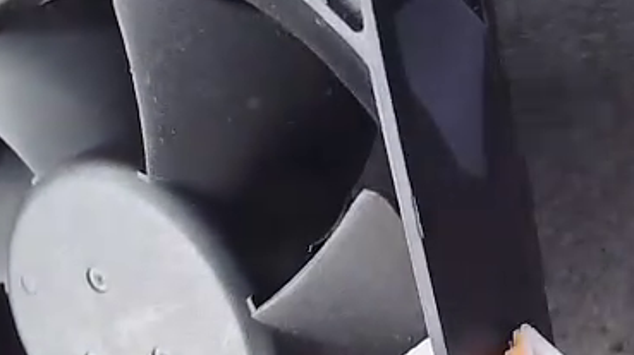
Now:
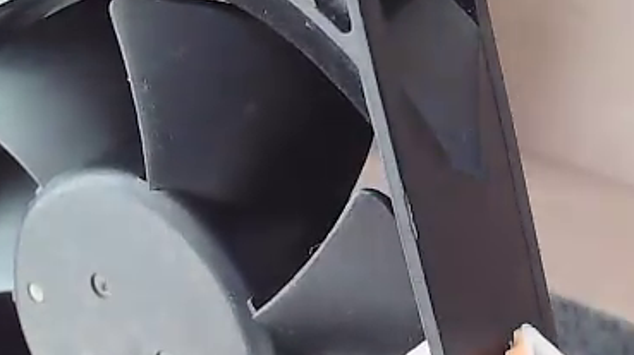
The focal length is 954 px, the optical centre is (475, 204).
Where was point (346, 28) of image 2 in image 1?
moved
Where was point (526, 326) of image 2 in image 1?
moved
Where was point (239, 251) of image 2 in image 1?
moved
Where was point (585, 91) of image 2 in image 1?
out of view
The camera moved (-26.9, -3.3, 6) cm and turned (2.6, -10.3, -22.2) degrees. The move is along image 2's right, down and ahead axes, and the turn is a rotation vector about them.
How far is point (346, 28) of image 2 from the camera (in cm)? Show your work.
Same point in image 1: it moved, so can't triangulate
Estimated depth ~ 12.1 cm
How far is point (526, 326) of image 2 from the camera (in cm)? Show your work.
Same point in image 1: it moved, so can't triangulate
Estimated depth ~ 14.9 cm
